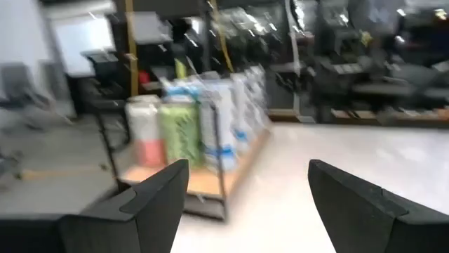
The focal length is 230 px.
The range from the camera to the green can @ (178,112) is 0.369 m.
The distance of the tall can @ (144,105) from the green can @ (178,112) is about 0.065 m.
Measured end to end, the tall can @ (144,105) is approximately 0.127 m.
From where the picture was taken, the tall can @ (144,105) is about 0.384 m away.
